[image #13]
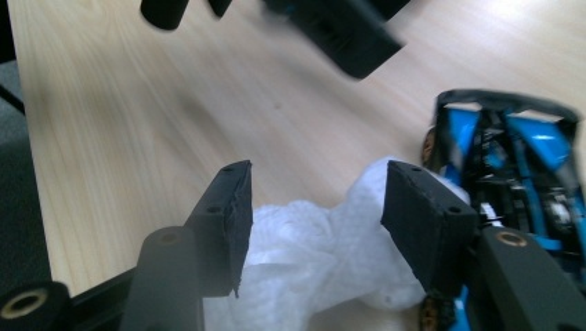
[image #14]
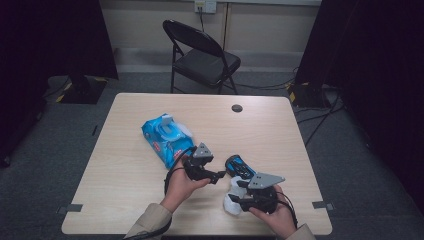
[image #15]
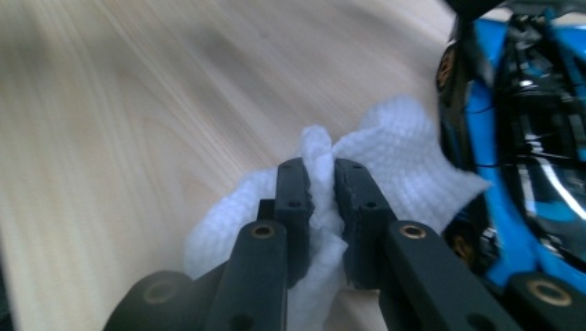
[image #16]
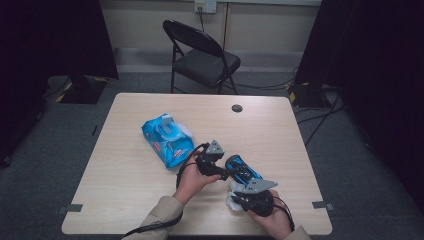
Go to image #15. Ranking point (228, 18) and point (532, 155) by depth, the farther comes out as point (228, 18).
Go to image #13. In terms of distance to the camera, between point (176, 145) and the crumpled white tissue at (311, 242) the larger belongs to point (176, 145).
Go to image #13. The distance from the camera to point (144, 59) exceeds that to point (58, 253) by 0.10 metres.
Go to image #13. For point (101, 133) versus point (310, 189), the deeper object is point (101, 133).
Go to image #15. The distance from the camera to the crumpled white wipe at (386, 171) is 0.09 metres.
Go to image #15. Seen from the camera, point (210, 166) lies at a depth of 0.13 metres.
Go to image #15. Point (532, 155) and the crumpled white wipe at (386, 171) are 0.05 metres apart.
